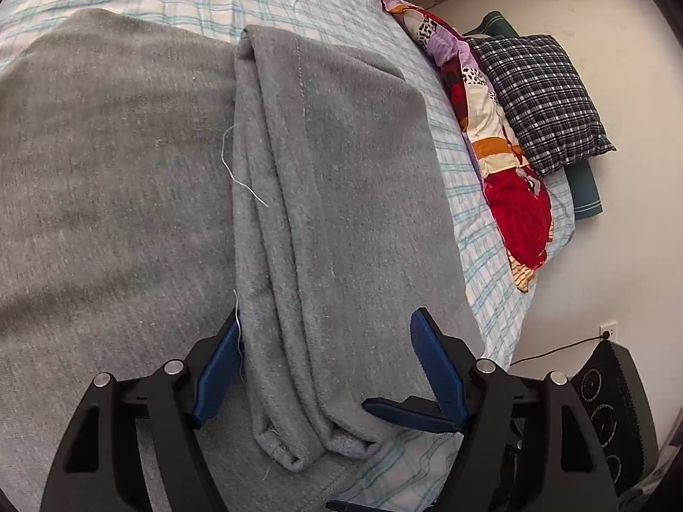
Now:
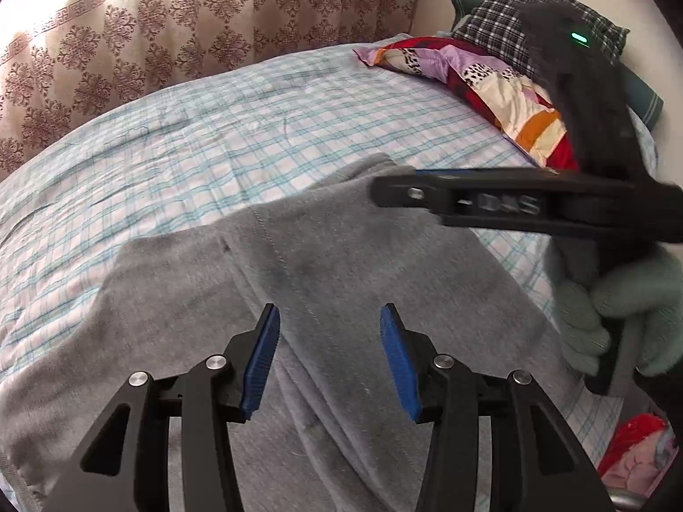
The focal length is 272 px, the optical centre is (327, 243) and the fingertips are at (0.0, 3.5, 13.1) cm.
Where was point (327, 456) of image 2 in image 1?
[270, 342]
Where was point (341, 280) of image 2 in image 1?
[349, 147]
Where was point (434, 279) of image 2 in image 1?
[413, 198]
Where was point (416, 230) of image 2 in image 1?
[412, 148]
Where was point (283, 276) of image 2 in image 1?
[300, 108]
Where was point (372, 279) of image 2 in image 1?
[369, 166]
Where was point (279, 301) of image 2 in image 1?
[291, 125]
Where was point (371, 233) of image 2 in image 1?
[383, 126]
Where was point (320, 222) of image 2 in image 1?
[348, 86]
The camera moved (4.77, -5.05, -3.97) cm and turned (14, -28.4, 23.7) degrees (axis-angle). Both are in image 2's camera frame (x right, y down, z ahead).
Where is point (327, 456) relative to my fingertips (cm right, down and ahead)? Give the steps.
In image 1: (270, 342)
Lens distortion: large, but it mostly cancels out here
Corrected for the turn = (270, 342) rotated by (-14, 28.4, -23.7) degrees = (478, 423)
Disparity in x = 478 - 327 = 151 px
Pixels from centre = 478 - 327 = 151 px
Depth = (focal length * move right - pixels from centre * move ahead) / disparity = (272 * 4.77 - 151 * (-3.97)) / 151 = (1297.44 - (-599.47)) / 151 = 1896.91 / 151 = 12.6 cm
Right of the camera ~ 0.0 cm
Down from the camera ~ 12.7 cm
From the fingertips = (right, down, depth) - fingertips = (0.0, 12.7, 12.6) - (0.0, 3.5, 13.1) = (0.0, 9.2, -0.5) cm
Is that point where the fingertips would close? no
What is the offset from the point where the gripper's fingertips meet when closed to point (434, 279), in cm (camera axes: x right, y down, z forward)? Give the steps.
In image 1: (413, 198)
Lens distortion: small
Corrected for the turn = (413, 198) rotated by (-14, 28.4, -23.7) degrees = (574, 187)
Disparity in x = 574 - 434 = 140 px
Pixels from centre = 574 - 327 = 247 px
Depth = (focal length * move right - pixels from centre * move ahead) / disparity = (272 * 4.77 - 247 * (-3.97)) / 140 = (1297.44 - (-980.59)) / 140 = 2278.03 / 140 = 16.3 cm
Right of the camera ~ 6.8 cm
Down from the camera ~ 2.3 cm
From the fingertips = (right, down, depth) - fingertips = (6.8, 2.3, 16.3) - (0.0, 3.5, 13.1) = (6.8, -1.2, 3.2) cm
Is that point where the fingertips would close? no
